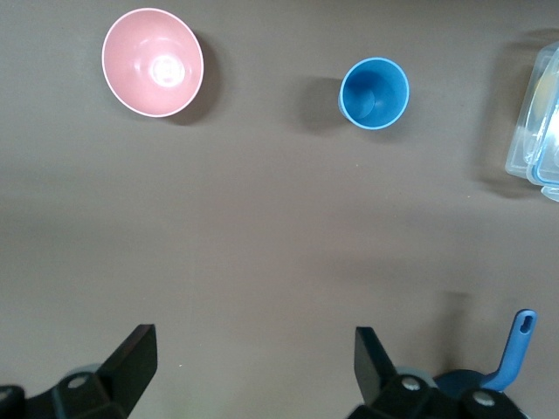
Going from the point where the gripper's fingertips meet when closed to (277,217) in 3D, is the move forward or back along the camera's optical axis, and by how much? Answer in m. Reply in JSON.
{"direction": "forward", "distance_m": 0.389}

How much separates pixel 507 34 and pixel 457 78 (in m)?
0.090

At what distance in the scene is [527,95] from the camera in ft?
1.640

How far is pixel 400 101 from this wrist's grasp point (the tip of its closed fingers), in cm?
36.9

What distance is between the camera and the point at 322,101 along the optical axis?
0.510 meters

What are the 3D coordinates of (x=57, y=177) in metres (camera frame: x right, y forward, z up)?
(-0.361, 0.539, 0.054)

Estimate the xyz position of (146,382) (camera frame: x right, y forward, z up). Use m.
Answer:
(-0.057, 0.140, -0.072)

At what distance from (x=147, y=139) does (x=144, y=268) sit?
0.218m

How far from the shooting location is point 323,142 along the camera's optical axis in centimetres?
52.4

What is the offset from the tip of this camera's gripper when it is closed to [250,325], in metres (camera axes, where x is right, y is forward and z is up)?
(-0.045, 0.437, -0.144)

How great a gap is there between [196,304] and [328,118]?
38.5 centimetres

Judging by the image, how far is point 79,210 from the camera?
552 mm

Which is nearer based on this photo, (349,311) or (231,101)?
(231,101)

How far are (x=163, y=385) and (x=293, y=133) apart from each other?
20.53 inches

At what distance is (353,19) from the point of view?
0.482m

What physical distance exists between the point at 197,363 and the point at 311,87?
20.50 inches

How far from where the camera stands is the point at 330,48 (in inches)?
19.34

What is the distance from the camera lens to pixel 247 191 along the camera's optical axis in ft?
1.782

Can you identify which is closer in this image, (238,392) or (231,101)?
(231,101)

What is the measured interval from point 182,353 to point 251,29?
1.833 feet

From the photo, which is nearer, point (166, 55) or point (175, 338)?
point (166, 55)

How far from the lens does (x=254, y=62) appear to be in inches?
19.54

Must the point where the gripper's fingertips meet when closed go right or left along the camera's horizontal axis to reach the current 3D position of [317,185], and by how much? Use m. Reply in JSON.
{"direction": "right", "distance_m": 0.068}

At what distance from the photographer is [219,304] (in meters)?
0.591

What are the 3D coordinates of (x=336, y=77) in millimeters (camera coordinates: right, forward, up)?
(82, 501, 199)
